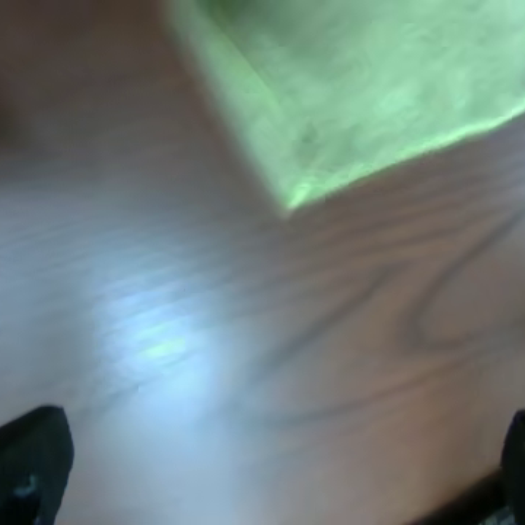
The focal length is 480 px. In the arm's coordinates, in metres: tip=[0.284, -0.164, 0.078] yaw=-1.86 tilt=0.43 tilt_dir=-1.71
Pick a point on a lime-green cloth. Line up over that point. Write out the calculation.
Lime-green cloth: pixel (358, 82)
Where the gripper would land: (175, 269)
Offset right in the image ≈ 0.071 m
Offset up in the image ≈ 0.063 m
Image right, in the arm's axes = (cos(yaw), sin(yaw)) = (cos(-1.86), sin(-1.86)) = (-0.285, -0.958)
Image up, in the arm's axes = (-sin(yaw), cos(yaw)) = (0.958, -0.285)
Move = offset right × image right + offset up × image up = 0.071 × (-0.285, -0.958) + 0.063 × (0.958, -0.285) = (0.040, -0.086) m
Goal = tip + move = (0.284, -0.164) + (0.040, -0.086) = (0.324, -0.250) m
Distance to move = √(0.040² + (-0.086)²) = 0.095 m
Already lined up (within 0.02 m)? 0.095 ≥ 0.02, so no
